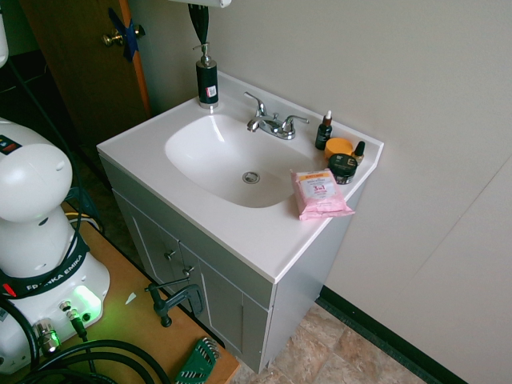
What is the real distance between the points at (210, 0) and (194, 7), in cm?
6.6
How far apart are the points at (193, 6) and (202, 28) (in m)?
0.053
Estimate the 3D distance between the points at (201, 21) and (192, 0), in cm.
5.1
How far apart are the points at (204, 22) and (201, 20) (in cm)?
1.4
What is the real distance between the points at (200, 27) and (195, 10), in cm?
4.0
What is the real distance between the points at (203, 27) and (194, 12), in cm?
4.1
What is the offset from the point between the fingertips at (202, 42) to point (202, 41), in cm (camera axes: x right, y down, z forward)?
0.2, 0.4, -1.4
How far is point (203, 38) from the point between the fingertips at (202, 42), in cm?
1.6
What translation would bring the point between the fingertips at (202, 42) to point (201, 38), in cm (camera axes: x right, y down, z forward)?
0.1, 0.0, -1.8
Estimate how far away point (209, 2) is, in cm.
77.7
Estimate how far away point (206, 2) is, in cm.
78.3
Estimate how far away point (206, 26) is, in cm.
85.4
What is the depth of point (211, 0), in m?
0.771
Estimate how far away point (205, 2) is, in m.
0.784
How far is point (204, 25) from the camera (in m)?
0.845
